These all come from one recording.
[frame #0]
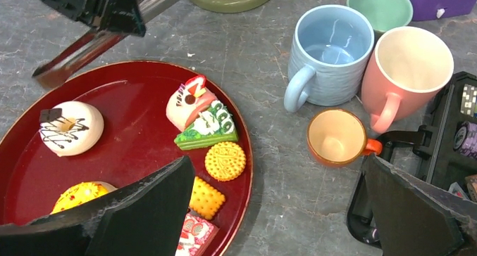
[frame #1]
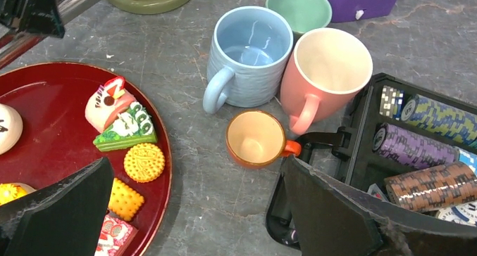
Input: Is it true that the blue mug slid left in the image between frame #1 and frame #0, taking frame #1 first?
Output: no
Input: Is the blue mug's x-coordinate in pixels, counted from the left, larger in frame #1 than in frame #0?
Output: no
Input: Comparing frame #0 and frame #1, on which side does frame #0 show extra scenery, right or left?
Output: left
